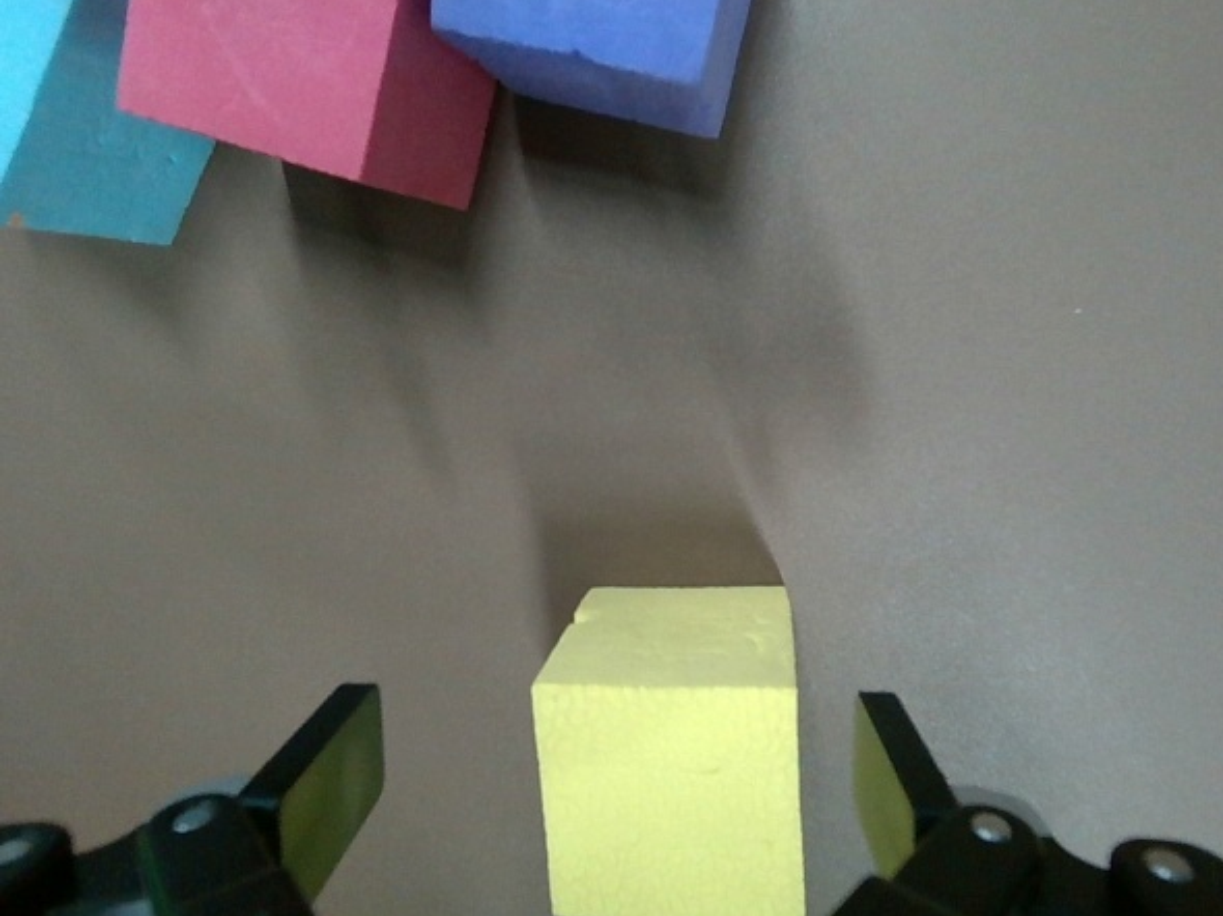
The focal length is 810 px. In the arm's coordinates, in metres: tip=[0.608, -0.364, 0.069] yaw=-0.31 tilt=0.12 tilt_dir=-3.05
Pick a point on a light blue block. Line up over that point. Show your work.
Light blue block: at (94, 170)
Going straight down, the gripper lands at: (626, 714)
Gap right in the picture ≈ -0.139 m
Gap up in the picture ≈ 0.125 m
Picture right, in the arm's axes = (cos(yaw), sin(yaw)) = (cos(-0.31), sin(-0.31)) = (0.952, -0.305)
Picture up, in the arm's axes = (-sin(yaw), cos(yaw)) = (0.305, 0.952)
Move = gap right × picture right + gap up × picture up = -0.139 × (0.952, -0.305) + 0.125 × (0.305, 0.952) = (-0.094, 0.161) m
Goal = tip + move = (0.608, -0.364) + (-0.094, 0.161) = (0.514, -0.203) m
Distance to move = √((-0.094)² + 0.161²) = 0.186 m
Lined up to begin with (within 0.02 m)? 0.186 ≥ 0.02, so no
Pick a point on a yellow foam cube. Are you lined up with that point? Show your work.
Yellow foam cube: at (666, 691)
Going straight down, the gripper lands at: (626, 714)
Gap right in the picture ≈ 0.009 m
Gap up in the picture ≈ 0.006 m
Picture right, in the arm's axes = (cos(yaw), sin(yaw)) = (cos(-0.31), sin(-0.31)) = (0.952, -0.305)
Picture up, in the arm's axes = (-sin(yaw), cos(yaw)) = (0.305, 0.952)
Move = gap right × picture right + gap up × picture up = 0.009 × (0.952, -0.305) + 0.006 × (0.305, 0.952) = (0.010, 0.003) m
Goal = tip + move = (0.608, -0.364) + (0.010, 0.003) = (0.618, -0.361) m
Distance to move = √(0.010² + 0.003²) = 0.010 m
Lined up (within 0.02 m)? 0.010 < 0.02, so yes
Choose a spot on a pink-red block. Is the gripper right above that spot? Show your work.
Pink-red block: at (278, 38)
Going straight down, the gripper lands at: (626, 714)
Gap right in the picture ≈ -0.070 m
Gap up in the picture ≈ 0.144 m
Picture right, in the arm's axes = (cos(yaw), sin(yaw)) = (cos(-0.31), sin(-0.31)) = (0.952, -0.305)
Picture up, in the arm's axes = (-sin(yaw), cos(yaw)) = (0.305, 0.952)
Move = gap right × picture right + gap up × picture up = -0.070 × (0.952, -0.305) + 0.144 × (0.305, 0.952) = (-0.023, 0.158) m
Goal = tip + move = (0.608, -0.364) + (-0.023, 0.158) = (0.585, -0.206) m
Distance to move = √((-0.023)² + 0.158²) = 0.160 m
Lined up (within 0.02 m)? 0.160 ≥ 0.02, so no
